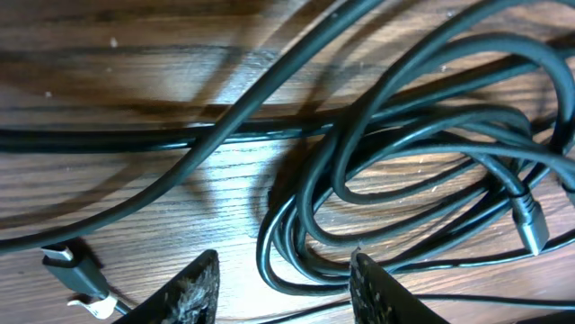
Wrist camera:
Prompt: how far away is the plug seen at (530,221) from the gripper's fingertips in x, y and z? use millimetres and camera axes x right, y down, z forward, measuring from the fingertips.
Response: (93, -11, 14)

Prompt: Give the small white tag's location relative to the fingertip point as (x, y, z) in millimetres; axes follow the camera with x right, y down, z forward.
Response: (-76, 27, 24)

